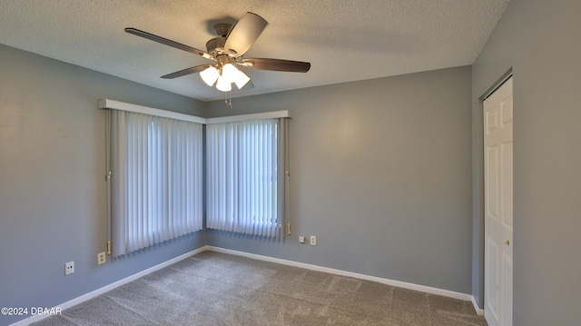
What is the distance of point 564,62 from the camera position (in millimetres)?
1096

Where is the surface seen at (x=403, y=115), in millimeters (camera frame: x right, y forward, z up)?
(1276, 2988, 533)

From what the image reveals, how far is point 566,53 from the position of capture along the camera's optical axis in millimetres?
1079

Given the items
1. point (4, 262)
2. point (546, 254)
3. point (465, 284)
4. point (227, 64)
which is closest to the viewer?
point (546, 254)

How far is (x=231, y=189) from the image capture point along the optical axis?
395 centimetres

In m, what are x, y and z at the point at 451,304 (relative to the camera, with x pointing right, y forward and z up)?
(1.60, 2.63, -1.41)

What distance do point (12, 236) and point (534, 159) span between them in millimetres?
3772

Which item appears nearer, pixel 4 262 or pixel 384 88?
pixel 4 262

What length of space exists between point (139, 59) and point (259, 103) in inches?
64.7

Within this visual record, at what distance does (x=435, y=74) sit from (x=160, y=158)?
343cm

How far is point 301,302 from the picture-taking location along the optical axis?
2682mm

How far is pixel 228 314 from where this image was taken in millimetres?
2484

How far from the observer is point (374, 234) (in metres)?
3.14

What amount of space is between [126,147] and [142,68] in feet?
3.03

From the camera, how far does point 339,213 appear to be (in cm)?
333

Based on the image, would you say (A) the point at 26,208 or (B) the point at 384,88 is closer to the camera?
(A) the point at 26,208

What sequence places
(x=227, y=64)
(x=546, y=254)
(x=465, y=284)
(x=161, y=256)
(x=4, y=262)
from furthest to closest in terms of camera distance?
(x=161, y=256) → (x=465, y=284) → (x=4, y=262) → (x=227, y=64) → (x=546, y=254)

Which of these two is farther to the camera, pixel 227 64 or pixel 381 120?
pixel 381 120

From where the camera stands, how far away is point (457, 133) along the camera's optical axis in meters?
2.74

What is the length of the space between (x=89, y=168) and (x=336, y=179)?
108 inches

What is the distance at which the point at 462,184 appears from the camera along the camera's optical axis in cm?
273

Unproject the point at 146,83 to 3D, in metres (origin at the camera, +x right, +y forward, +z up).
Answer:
(-1.78, 3.27, 0.99)

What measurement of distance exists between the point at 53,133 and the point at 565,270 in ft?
12.2
